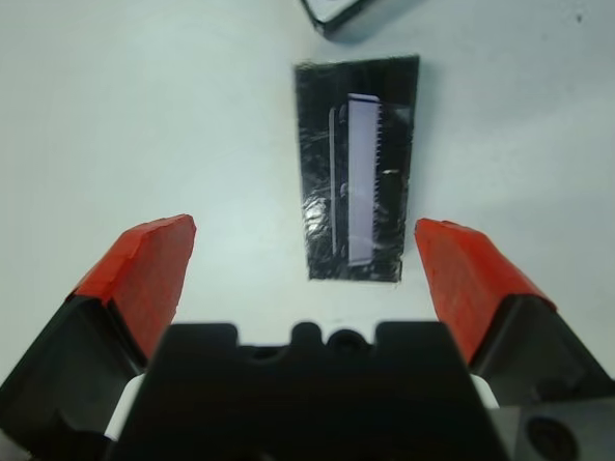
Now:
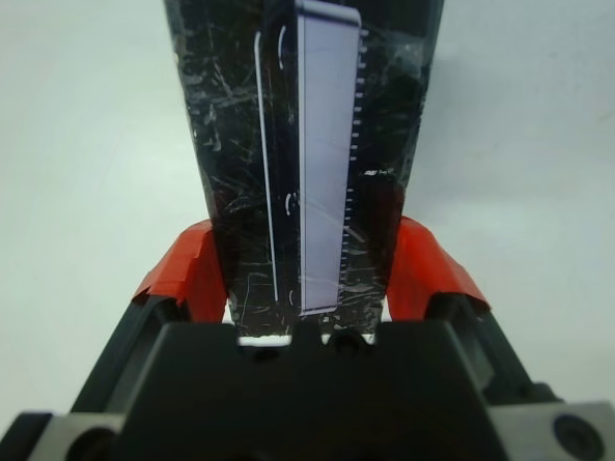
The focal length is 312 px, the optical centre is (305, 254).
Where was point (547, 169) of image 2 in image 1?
[528, 234]
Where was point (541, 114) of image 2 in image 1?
[502, 200]
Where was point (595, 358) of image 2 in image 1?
out of view
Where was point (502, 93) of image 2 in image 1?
[463, 197]
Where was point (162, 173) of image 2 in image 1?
[242, 310]
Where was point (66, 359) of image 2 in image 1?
hidden
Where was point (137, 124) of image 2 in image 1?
[218, 285]
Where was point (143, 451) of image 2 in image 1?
on the gripper
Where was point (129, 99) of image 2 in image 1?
[209, 272]
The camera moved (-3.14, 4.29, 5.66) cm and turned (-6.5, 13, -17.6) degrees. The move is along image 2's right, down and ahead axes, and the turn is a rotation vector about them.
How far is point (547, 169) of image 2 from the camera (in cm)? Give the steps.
In image 1: (528, 234)
Lens distortion: small
Corrected for the turn = (528, 234) rotated by (6.5, -13, 17.6) degrees = (437, 254)
Disparity in x = 437 - 547 = -110 px
Pixels from centre = 437 - 305 = 132 px
Depth = (focal length * move right - pixels from centre * move ahead) / disparity = (312 * (-3.14) - 132 * 5.66) / (-110) = (-979.68 - 747.12) / (-110) = -1726.8 / (-110) = 15.7 cm
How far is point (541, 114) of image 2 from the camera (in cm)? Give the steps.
In image 1: (502, 200)
Lens distortion: small
Corrected for the turn = (502, 200) rotated by (6.5, -13, 17.6) degrees = (428, 218)
Disparity in x = 428 - 541 = -113 px
Pixels from centre = 428 - 305 = 123 px
Depth = (focal length * move right - pixels from centre * move ahead) / disparity = (312 * (-3.14) - 123 * 5.66) / (-113) = (-979.68 - 696.18) / (-113) = -1675.86 / (-113) = 14.8 cm
